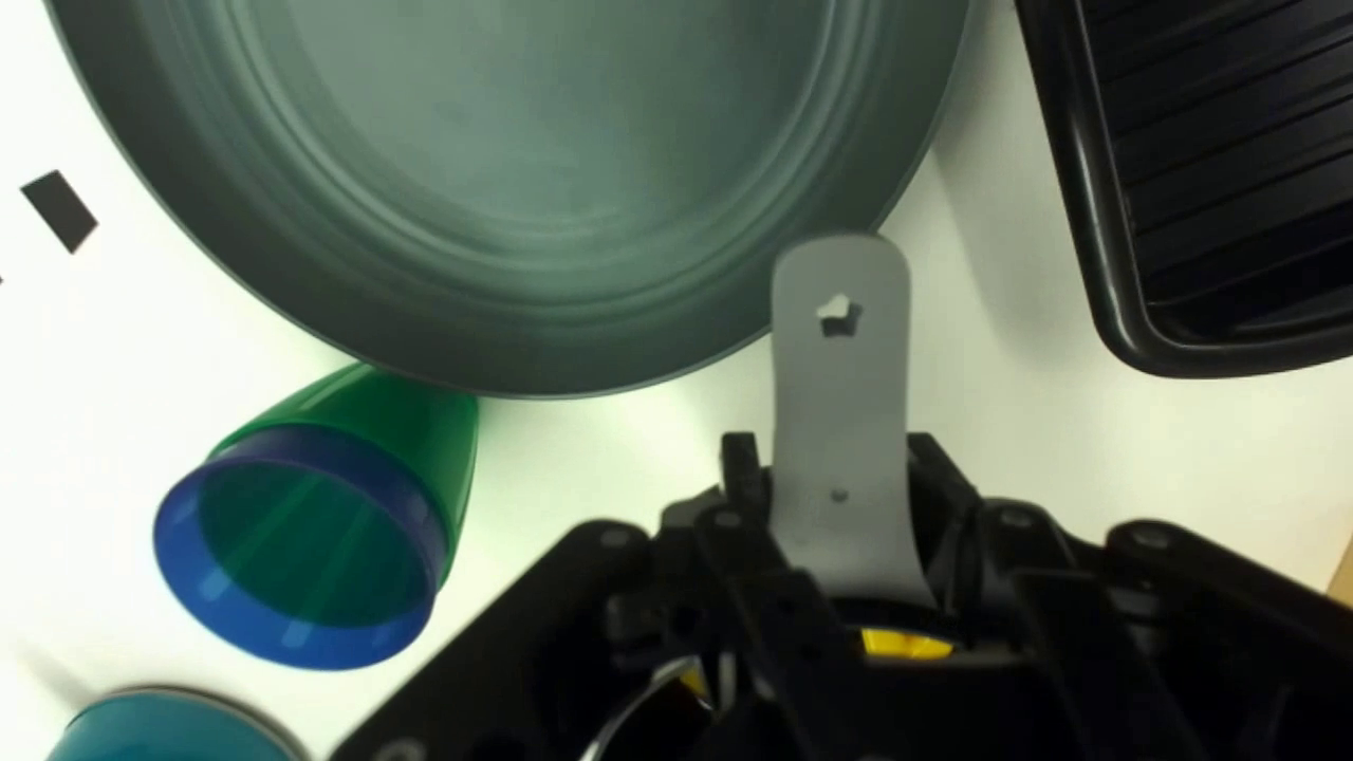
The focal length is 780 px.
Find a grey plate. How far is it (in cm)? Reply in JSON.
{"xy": [504, 183], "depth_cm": 26.4}
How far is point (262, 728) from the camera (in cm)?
38.9
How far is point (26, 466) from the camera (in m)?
0.331
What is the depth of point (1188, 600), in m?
0.108
